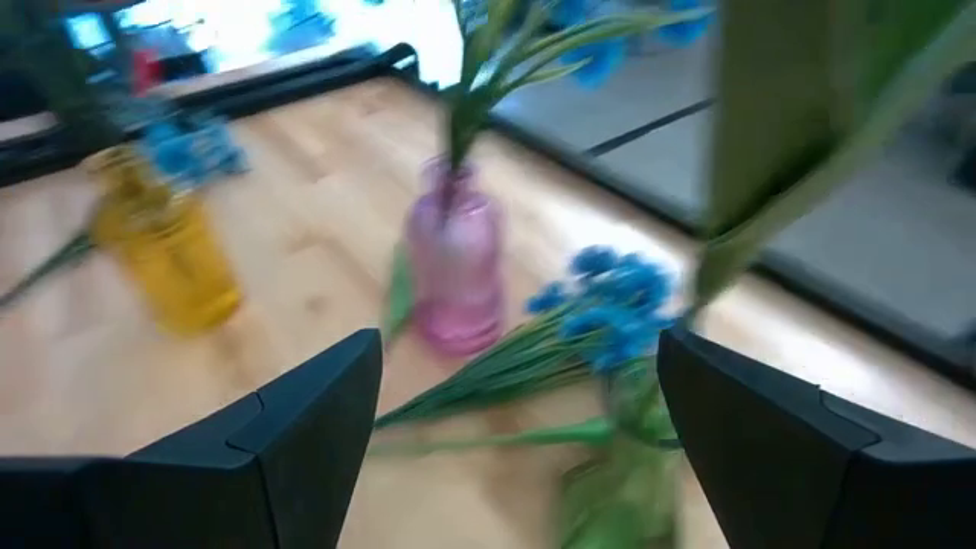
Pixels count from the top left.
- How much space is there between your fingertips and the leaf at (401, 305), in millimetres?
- Roughly 260 millimetres.
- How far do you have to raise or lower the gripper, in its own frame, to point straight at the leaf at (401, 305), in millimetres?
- Down: 94 millimetres.
